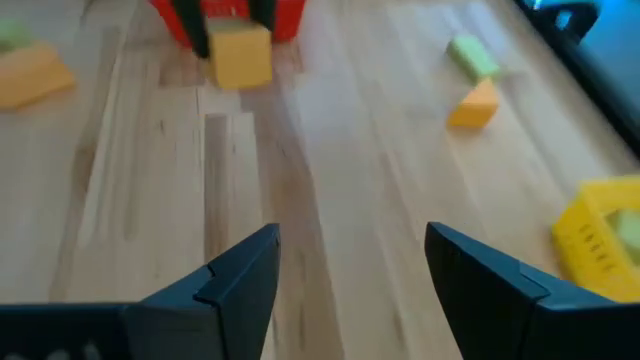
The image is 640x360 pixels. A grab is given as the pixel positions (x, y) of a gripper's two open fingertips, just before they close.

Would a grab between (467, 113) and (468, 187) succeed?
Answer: No

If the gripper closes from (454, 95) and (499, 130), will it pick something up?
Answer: Yes

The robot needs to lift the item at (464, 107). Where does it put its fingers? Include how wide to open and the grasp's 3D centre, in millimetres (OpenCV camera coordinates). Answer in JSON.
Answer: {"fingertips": [[453, 99], [496, 129]], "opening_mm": 51, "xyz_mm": [148, -67, 325]}

